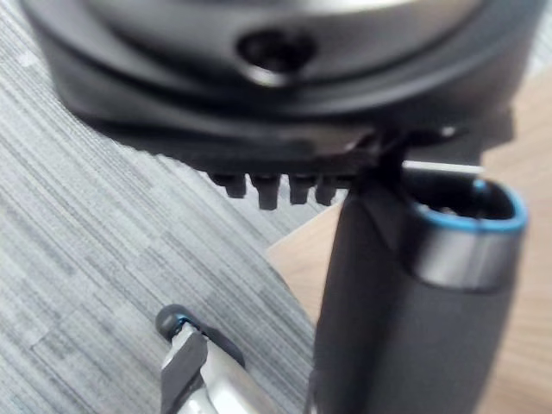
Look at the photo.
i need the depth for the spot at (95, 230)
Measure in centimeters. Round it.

51 cm.

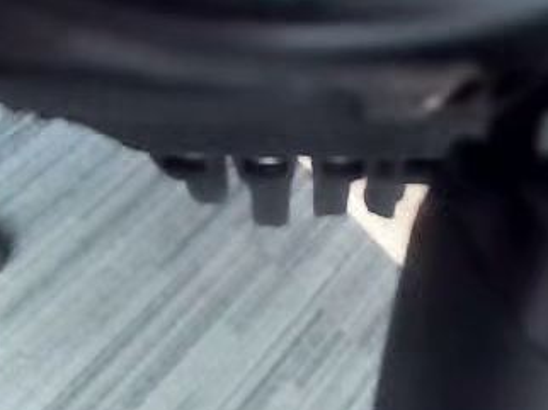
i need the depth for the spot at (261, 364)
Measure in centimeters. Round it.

62 cm.

